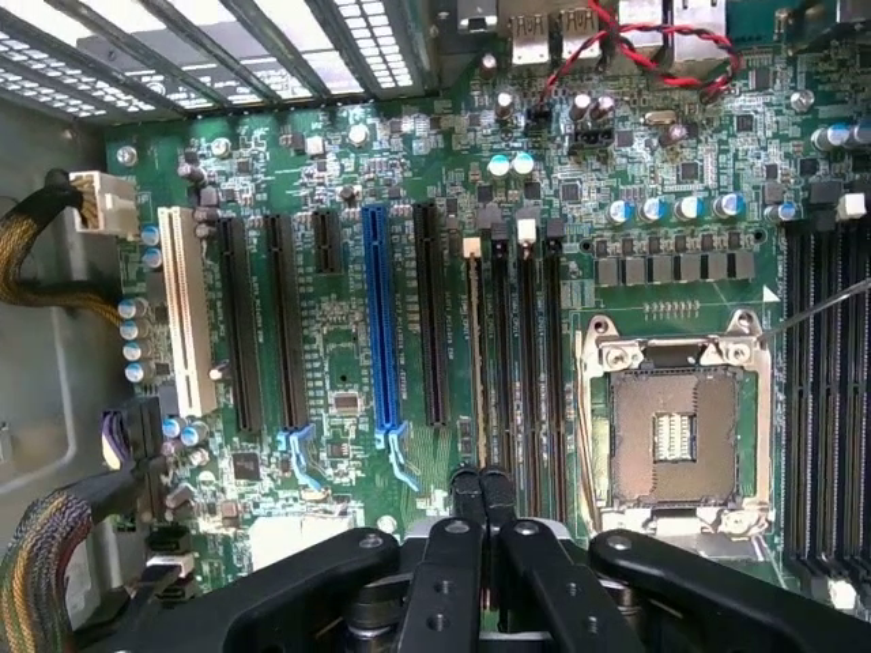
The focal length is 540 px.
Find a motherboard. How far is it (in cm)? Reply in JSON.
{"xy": [342, 369], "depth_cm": 22.9}
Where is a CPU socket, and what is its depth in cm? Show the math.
Position in the image: (674, 436)
Edges: (673, 336), (673, 535)
Size in the image = 535 - 336 = 199 px
Real size ≈ 8.2 cm
Depth = focal length × real size / size in the image = 540 × 8.2 / 199 = 22.3 cm
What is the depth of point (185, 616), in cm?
7.8
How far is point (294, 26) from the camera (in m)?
0.153
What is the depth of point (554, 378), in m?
0.218
